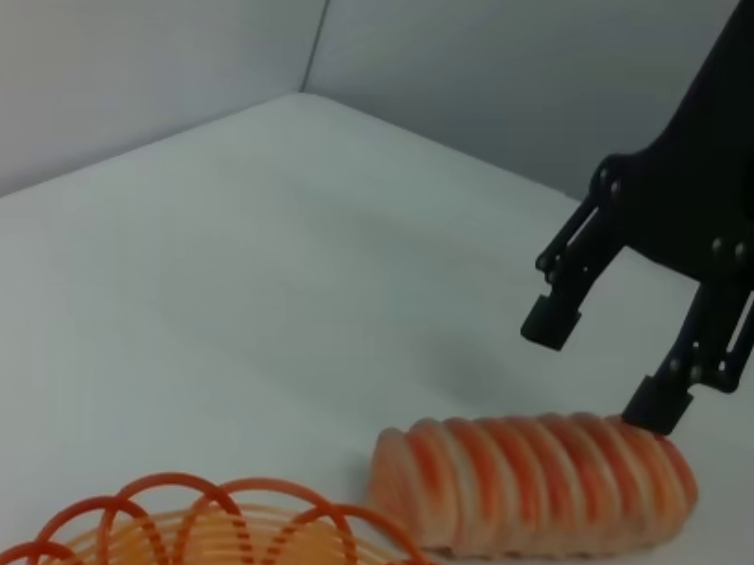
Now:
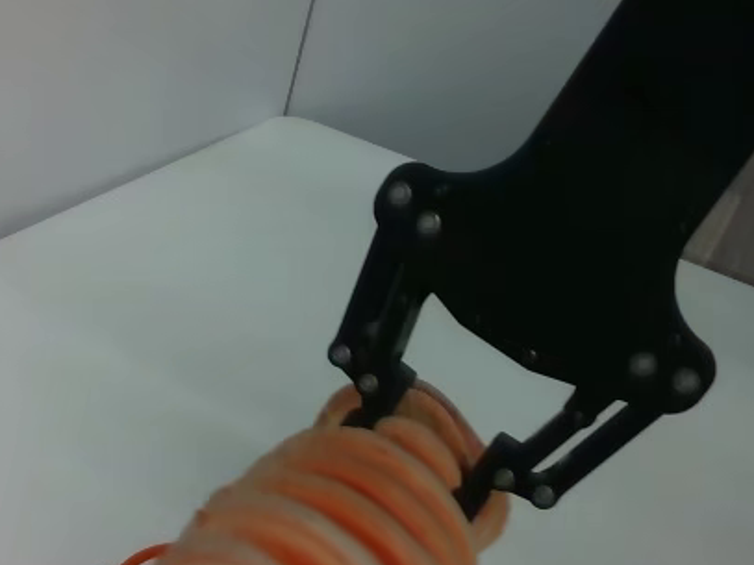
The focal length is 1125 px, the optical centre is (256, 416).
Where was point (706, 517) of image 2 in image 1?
[711, 494]
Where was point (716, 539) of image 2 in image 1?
[719, 516]
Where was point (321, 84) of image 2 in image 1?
[339, 63]
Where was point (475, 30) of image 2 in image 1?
[496, 13]
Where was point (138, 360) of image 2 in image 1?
[144, 314]
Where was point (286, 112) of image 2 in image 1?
[302, 89]
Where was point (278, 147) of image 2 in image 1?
[294, 122]
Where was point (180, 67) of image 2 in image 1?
[199, 33]
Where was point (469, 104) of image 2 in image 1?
[487, 88]
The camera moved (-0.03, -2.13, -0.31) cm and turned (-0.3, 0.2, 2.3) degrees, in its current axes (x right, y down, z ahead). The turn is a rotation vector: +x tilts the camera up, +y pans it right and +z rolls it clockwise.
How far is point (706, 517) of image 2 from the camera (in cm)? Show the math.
Match in image 1: (711, 494)
Lens distortion: small
With the camera's turn undone = (711, 494) rotated by (0.3, -0.2, -2.3) degrees = (709, 470)
Disparity in y = 470 - 517 = -47 px
Pixels from centre = 470 - 416 = 54 px
Depth = (focal length × move down - pixels from centre × move ahead) / disparity = (1125 × (-2.13) - 54 × (-0.31)) / (-47) = (-2396.25 - (-16.74)) / (-47) = -2379.51 / (-47) = 50.6 cm
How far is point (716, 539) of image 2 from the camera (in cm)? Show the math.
Match in image 1: (719, 516)
Lens distortion: small
With the camera's turn undone = (719, 516) rotated by (0.3, -0.2, -2.3) degrees = (718, 491)
Disparity in y = 491 - 539 = -48 px
Pixels from centre = 491 - 416 = 75 px
Depth = (focal length × move down - pixels from centre × move ahead) / disparity = (1125 × (-2.13) - 75 × (-0.31)) / (-48) = (-2396.25 - (-23.25)) / (-48) = -2373 / (-48) = 49.4 cm
